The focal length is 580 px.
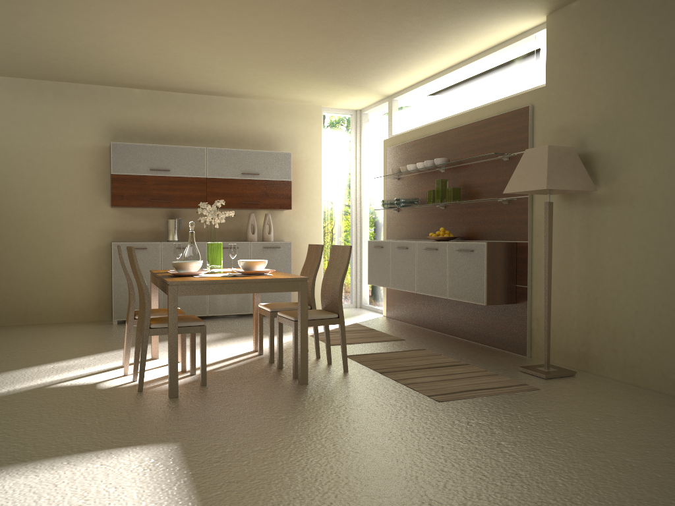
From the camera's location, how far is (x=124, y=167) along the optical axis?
720 cm

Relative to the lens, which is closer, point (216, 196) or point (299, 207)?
point (216, 196)

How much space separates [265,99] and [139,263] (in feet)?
9.31

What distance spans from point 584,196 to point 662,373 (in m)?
1.47

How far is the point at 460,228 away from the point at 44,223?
501 centimetres

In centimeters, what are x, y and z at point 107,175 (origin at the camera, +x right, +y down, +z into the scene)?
(-293, -99, 744)

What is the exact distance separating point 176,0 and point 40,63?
2626mm

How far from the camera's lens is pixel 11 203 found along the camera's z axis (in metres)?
7.04

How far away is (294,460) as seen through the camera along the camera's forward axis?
2.85m

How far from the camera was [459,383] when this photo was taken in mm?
4303

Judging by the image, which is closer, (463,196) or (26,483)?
(26,483)

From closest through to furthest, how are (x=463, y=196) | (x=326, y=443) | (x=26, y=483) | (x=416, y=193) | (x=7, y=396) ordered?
1. (x=26, y=483)
2. (x=326, y=443)
3. (x=7, y=396)
4. (x=463, y=196)
5. (x=416, y=193)

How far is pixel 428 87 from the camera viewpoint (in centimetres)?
706

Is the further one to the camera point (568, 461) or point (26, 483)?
point (568, 461)

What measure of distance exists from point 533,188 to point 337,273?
5.44 feet

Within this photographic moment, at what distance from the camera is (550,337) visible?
5.04 meters

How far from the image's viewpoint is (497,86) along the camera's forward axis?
5.86m

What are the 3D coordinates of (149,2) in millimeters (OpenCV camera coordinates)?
(-1531, -2041, 4757)

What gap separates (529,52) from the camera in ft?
17.8

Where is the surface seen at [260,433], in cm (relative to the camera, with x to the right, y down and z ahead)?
(-43, 100, 324)

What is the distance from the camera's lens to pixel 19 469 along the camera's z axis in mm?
2736

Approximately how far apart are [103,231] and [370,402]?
499 cm

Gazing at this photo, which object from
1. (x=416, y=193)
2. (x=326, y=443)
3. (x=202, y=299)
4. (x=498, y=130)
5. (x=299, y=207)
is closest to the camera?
(x=326, y=443)
